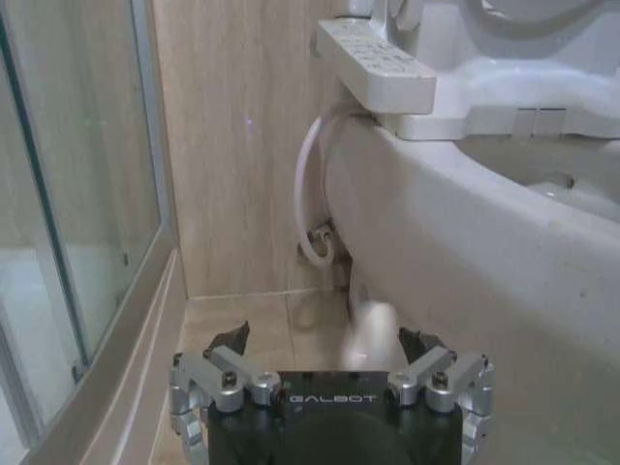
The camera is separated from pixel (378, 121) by forty-three centimetres.
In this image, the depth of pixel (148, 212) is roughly sixty-four centimetres.
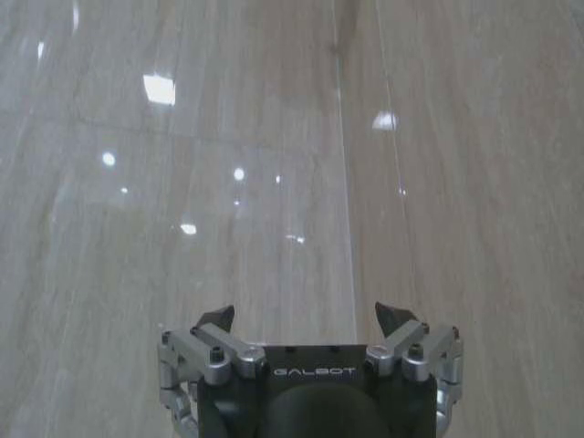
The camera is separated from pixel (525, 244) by thirty-one centimetres.
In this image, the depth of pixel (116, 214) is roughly sixty-seven centimetres.
